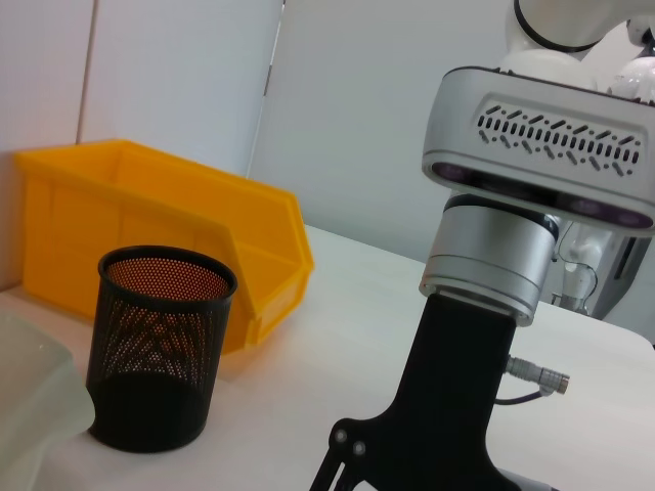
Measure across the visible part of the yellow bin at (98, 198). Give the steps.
Physical span ~ 23.7 cm
Opposite edges: (26, 208), (307, 279)
Apparent span = sqrt((307 - 26)**2 + (279 - 208)**2) = 290 px
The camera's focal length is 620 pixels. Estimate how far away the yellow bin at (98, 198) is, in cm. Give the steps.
Distance from the camera = focal length * physical span / apparent span = 620 * 23.7 / 290 = 50.7 cm
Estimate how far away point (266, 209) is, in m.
0.566
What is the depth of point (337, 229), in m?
0.962
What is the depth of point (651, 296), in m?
2.031
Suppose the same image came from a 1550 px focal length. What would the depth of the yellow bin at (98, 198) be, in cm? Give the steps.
Distance from the camera = focal length * physical span / apparent span = 1550 * 23.7 / 290 = 126.7 cm
